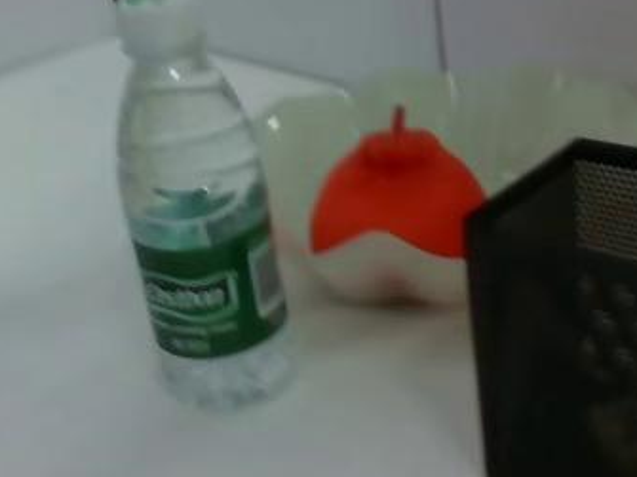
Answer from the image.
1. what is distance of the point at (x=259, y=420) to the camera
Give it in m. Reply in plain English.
The distance from the camera to the point at (x=259, y=420) is 0.48 metres.
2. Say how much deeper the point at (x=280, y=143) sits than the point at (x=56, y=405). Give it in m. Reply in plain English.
The camera's distance to the point at (x=280, y=143) is greater than its distance to the point at (x=56, y=405) by 0.11 metres.
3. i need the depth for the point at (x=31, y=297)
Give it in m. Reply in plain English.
The camera is separated from the point at (x=31, y=297) by 0.61 metres.
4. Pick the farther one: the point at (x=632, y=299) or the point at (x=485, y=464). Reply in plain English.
Ranking the point at (x=632, y=299) and the point at (x=485, y=464) by depth, the farther comes out as the point at (x=485, y=464).
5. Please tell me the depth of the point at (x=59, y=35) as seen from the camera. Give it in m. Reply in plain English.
Seen from the camera, the point at (x=59, y=35) lies at a depth of 1.00 metres.
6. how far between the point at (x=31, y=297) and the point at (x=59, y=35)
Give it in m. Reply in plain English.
The 3D distance between the point at (x=31, y=297) and the point at (x=59, y=35) comes to 0.45 metres.
